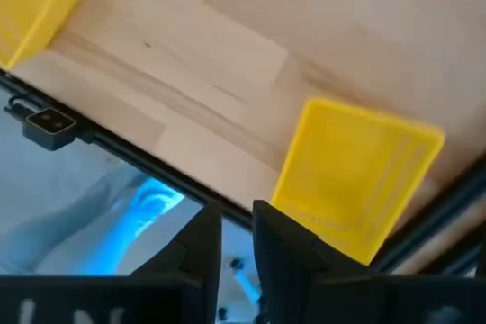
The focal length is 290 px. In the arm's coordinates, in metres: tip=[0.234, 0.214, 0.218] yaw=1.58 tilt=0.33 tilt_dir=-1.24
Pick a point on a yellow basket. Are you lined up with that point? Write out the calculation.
Yellow basket: at (362, 153)
Going straight down, the gripper lands at: (287, 88)
Gap right in the image ~ 0.083 m
Gap up in the image ~ -0.061 m
Image right, in the arm's axes = (cos(yaw), sin(yaw)) = (cos(1.58), sin(1.58)) = (-0.009, 1.000)
Image up, in the arm's axes = (-sin(yaw), cos(yaw)) = (-1.000, -0.009)
Move = gap right * image right + gap up * image up = 0.083 * (-0.009, 1.000) + (-0.061) * (-1.000, -0.009) = (0.060, 0.084) m
Goal = tip + move = (0.234, 0.214) + (0.060, 0.084) = (0.294, 0.298) m
Distance to move = sqrt(0.060**2 + 0.084**2) = 0.103 m
Lined up (within 0.02 m)? 0.103 >= 0.02, so no
